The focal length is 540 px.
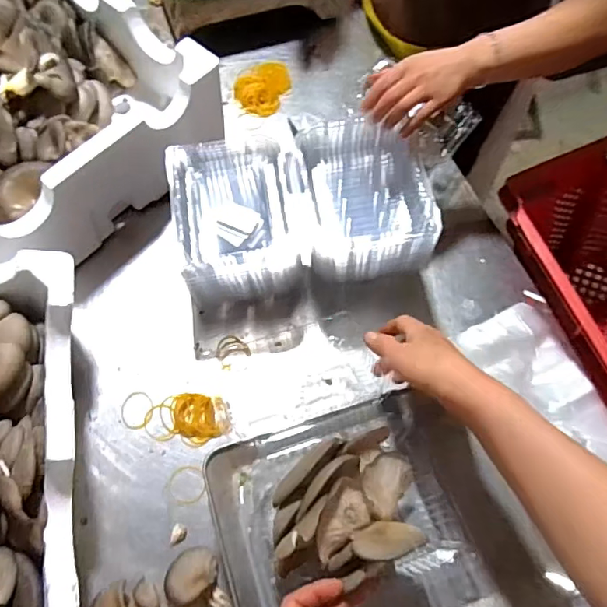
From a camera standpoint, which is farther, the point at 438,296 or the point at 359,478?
the point at 438,296

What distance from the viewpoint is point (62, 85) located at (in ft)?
2.35

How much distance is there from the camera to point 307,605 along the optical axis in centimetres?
44.9

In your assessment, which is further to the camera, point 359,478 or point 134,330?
point 134,330

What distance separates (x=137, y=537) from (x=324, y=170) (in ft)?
1.71

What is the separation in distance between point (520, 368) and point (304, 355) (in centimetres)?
27.0

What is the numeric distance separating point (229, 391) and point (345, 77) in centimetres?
56.4

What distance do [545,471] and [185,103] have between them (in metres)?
0.60

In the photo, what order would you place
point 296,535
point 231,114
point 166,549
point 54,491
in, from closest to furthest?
1. point 296,535
2. point 54,491
3. point 166,549
4. point 231,114

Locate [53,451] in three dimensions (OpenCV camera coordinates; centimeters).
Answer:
(-24.7, 14.6, 52.5)

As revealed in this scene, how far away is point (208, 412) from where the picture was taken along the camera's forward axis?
2.250 feet

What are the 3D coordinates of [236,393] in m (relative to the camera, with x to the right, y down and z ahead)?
(-0.088, 0.116, 0.699)

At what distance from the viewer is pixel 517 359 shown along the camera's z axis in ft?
2.27

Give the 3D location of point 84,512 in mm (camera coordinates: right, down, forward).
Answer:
(-259, 247, 632)

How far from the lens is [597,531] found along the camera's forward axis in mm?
373

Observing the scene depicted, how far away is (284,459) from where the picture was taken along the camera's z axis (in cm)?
57.0

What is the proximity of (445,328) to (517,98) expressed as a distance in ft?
1.74

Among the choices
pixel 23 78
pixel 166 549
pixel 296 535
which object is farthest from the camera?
pixel 23 78

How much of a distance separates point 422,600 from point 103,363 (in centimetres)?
46.4

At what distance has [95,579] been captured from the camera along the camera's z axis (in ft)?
1.98

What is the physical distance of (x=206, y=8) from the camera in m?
0.89

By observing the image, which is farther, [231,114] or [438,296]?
[231,114]

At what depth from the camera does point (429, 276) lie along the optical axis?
30.72 inches
